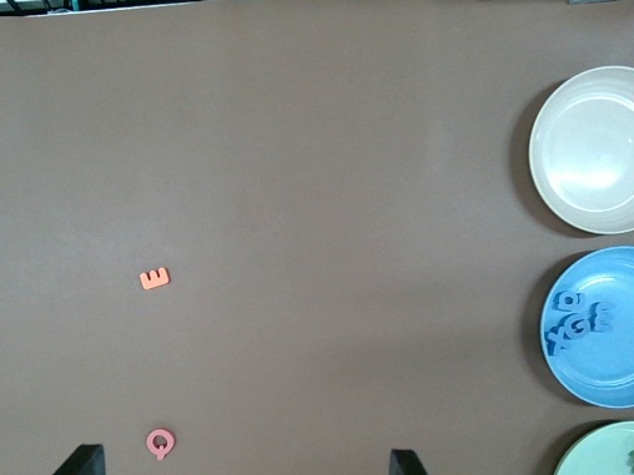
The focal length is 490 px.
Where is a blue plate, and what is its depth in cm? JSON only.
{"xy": [608, 309], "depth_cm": 59.7}
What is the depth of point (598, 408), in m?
0.61
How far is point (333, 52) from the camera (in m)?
0.58
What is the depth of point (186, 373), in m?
0.60
